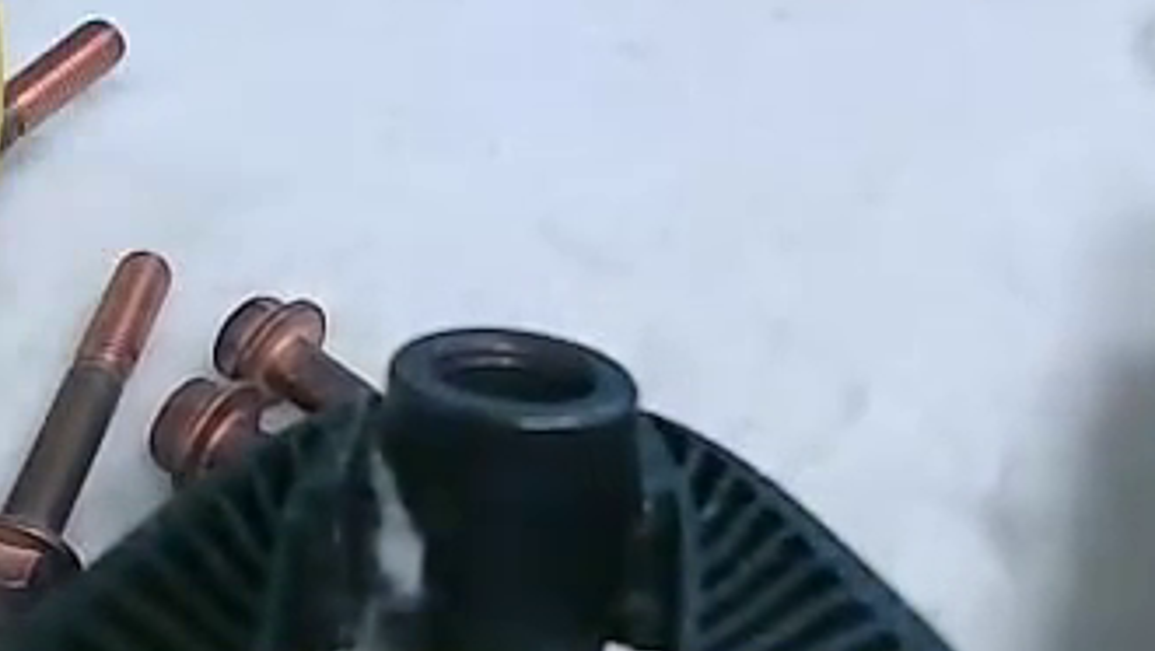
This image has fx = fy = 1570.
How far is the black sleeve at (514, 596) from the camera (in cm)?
12.6
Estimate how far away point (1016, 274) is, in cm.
28.2
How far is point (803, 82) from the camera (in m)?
0.322
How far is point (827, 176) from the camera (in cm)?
30.1
